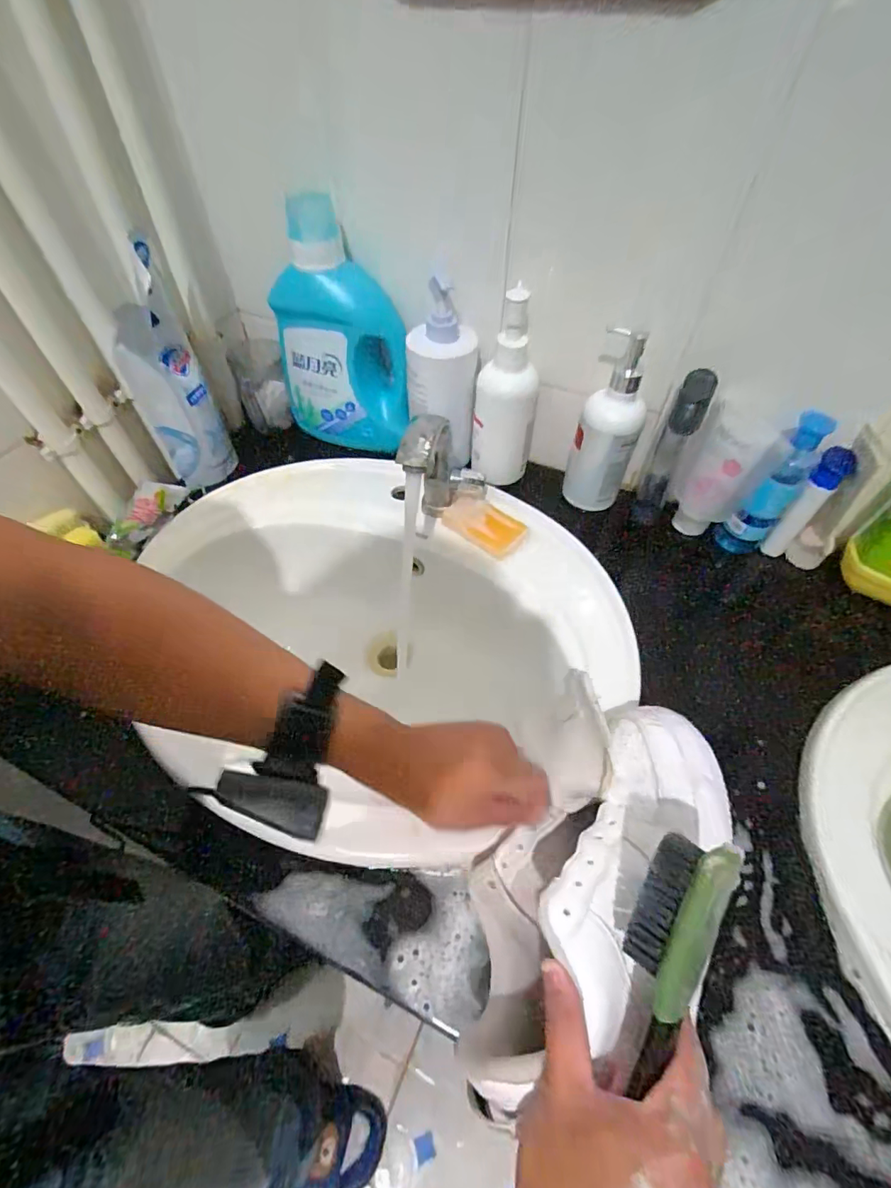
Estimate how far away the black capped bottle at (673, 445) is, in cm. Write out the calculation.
Endpoints: (707, 369), (635, 522)
Real size ≈ 18.3 cm
Size in the image = √((707 - 635)² + (522 - 369)²) = 169 px
Focal length ≈ 490 px
Distance = focal length × real size / size in the image = 490 × 18.3 / 169 = 53.1 cm
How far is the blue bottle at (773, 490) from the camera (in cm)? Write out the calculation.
Endpoints: (829, 417), (726, 552)
Real size ≈ 17.8 cm
Size in the image = √((829 - 726)² + (552 - 417)²) = 170 px
Distance = focal length × real size / size in the image = 490 × 17.8 / 170 = 51.3 cm
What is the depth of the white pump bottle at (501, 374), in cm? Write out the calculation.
Endpoints: (520, 282), (493, 486)
Real size ≈ 23.4 cm
Size in the image = √((520 - 493)² + (486 - 282)²) = 206 px
Distance = focal length × real size / size in the image = 490 × 23.4 / 206 = 55.7 cm
